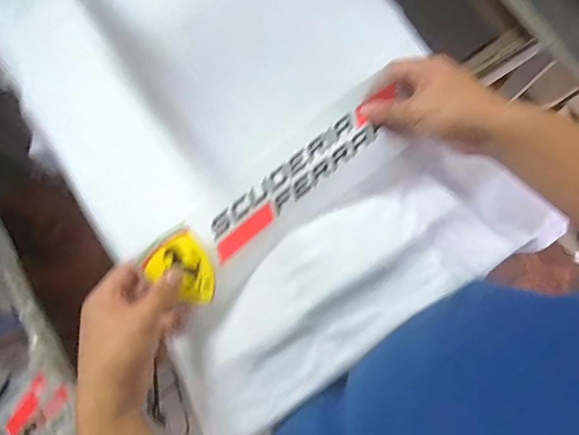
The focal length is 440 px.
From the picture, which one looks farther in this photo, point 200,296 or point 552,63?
point 552,63

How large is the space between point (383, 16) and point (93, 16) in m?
0.34

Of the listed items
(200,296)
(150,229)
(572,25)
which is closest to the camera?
(200,296)

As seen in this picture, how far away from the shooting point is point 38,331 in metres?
0.60

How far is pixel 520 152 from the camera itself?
373 mm

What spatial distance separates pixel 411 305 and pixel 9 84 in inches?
20.17

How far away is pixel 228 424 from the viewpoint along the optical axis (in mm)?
443

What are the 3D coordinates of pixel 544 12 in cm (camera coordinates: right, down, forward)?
(32.5, -26.1, 56.1)

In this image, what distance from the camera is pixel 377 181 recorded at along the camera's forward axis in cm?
47.3

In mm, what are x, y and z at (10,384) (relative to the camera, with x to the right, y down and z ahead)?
(-347, 207, 547)

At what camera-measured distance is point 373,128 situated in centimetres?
44.9

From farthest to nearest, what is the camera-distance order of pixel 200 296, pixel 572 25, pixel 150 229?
pixel 572 25, pixel 150 229, pixel 200 296

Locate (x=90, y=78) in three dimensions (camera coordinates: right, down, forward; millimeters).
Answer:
(-225, -157, 497)

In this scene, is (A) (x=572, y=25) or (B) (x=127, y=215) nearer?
(B) (x=127, y=215)

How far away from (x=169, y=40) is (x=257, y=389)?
39.7 centimetres

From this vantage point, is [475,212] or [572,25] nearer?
[475,212]

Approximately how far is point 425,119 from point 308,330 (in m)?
0.24

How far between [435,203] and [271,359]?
9.41 inches

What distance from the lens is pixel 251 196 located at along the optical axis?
457mm

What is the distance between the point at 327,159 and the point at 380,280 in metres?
0.14

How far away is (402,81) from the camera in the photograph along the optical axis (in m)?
0.43

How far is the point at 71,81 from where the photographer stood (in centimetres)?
49.3

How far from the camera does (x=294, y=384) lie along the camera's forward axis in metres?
0.45
